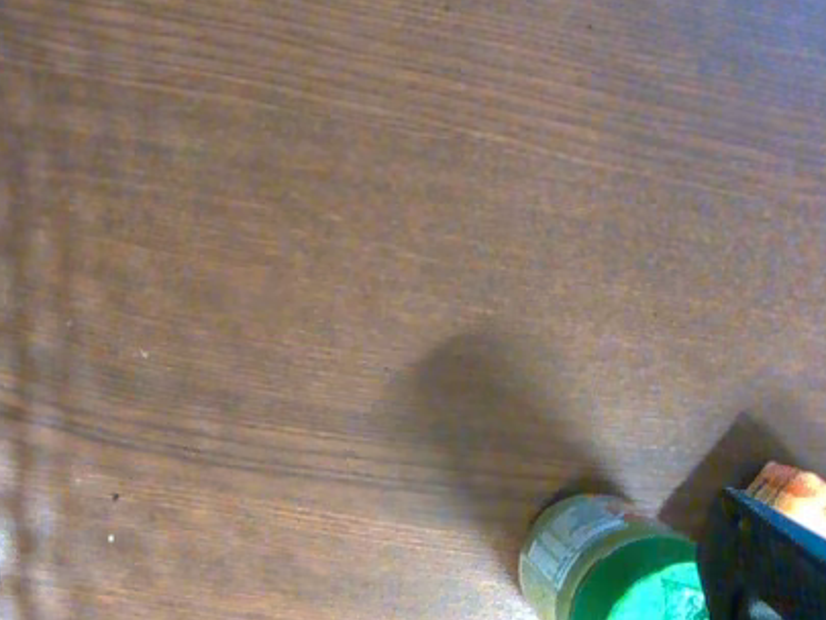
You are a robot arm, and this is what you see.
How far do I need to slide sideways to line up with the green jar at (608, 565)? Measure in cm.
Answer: Right: 10.0 cm
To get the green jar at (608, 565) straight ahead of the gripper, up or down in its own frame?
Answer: Down
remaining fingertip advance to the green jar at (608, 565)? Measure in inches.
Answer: ~4.0 in
